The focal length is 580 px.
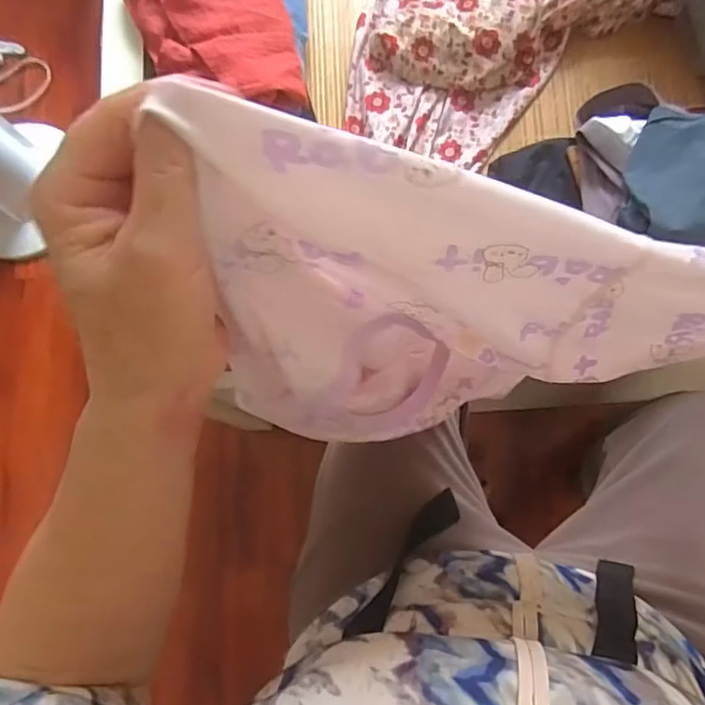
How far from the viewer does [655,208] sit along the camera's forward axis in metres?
0.55

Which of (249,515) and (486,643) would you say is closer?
(486,643)

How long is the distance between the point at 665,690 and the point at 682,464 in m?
0.34

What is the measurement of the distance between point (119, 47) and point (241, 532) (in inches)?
30.35

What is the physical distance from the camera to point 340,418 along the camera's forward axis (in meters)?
0.38

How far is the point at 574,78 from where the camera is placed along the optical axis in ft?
2.44

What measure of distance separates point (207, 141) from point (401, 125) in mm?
570

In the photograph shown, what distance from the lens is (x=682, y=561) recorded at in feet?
1.59

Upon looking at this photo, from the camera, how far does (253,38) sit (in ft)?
2.33

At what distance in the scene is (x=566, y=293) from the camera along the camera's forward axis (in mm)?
296

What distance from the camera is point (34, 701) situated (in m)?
0.28

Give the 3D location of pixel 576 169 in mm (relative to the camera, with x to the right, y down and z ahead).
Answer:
(263, -209, 670)

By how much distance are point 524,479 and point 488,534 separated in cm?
55.1

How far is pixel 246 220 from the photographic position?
0.24m

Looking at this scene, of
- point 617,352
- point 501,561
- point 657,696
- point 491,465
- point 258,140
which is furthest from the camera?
point 491,465

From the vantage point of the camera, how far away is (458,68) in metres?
0.74

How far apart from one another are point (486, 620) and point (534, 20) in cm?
69.5

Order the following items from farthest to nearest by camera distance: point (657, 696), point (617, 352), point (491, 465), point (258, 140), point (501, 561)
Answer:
point (491, 465) > point (501, 561) > point (617, 352) > point (657, 696) > point (258, 140)

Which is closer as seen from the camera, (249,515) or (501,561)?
(501,561)

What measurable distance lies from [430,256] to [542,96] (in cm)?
59.0

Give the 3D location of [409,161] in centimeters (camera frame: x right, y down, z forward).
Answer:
(2.4, -7.3, 23.2)

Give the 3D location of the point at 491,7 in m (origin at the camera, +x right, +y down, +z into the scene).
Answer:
(0.176, -0.417, 0.738)

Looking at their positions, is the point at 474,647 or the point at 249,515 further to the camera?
the point at 249,515
